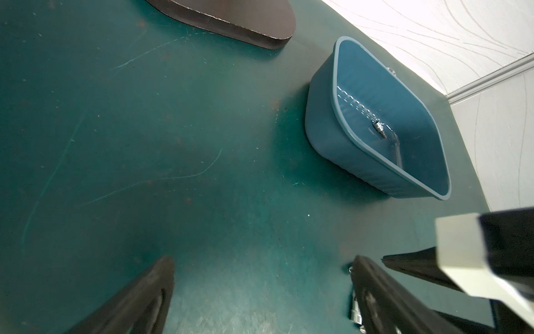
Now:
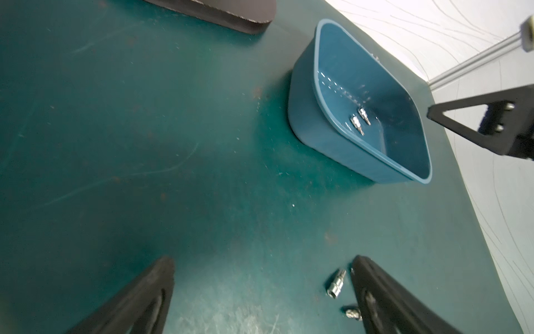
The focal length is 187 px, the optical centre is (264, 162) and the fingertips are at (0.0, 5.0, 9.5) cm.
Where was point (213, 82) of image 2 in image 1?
[236, 94]
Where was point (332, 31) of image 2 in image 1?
[350, 47]
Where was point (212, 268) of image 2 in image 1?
[231, 272]
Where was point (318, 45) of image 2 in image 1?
[337, 60]
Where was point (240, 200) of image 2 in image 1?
[258, 207]
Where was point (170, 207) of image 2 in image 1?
[194, 211]
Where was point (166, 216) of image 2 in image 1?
[190, 219]
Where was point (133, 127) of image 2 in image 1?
[165, 135]
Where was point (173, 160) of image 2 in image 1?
[199, 166]
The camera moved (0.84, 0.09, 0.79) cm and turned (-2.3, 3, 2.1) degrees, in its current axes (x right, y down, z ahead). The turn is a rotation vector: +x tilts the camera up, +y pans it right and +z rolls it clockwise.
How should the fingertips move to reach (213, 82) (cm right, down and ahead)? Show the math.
In image 1: (236, 94)
Lens distortion: small
Without the rotation = (236, 94) rotated by (2.3, -3, -2.1) degrees = (223, 86)
Parallax in x = 223 - 213 = 10 px
Pixels from centre = 223 - 264 = -41 px
Depth = (focal length * move right - pixels from centre * move ahead) / parallax = (187 * 0.84 - (-41) * 0.79) / 10 = (157.08 - (-32.39)) / 10 = 189.47 / 10 = 18.9 cm
Right of the camera: about -5.2 cm
Down from the camera: about -7.6 cm
Offset = (right, down, depth) - fingertips = (-5.2, -7.6, 18.9) - (0.0, 5.0, 9.5) = (-5.2, -12.6, 9.4) cm
Between the fingers? no
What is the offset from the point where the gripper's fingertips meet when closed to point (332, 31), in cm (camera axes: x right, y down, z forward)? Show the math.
In image 1: (350, 47)
Lens distortion: small
Without the rotation = (350, 47) rotated by (2.3, -3, -2.1) degrees = (336, 36)
Parallax in y = 36 - 31 = 5 px, too small to triangulate
Depth: about 24.1 cm
Right of the camera: about 8.7 cm
Down from the camera: about -15.8 cm
Offset = (right, down, depth) - fingertips = (8.7, -15.8, 24.1) - (0.0, 5.0, 9.5) = (8.7, -20.8, 14.6) cm
Between the fingers? no
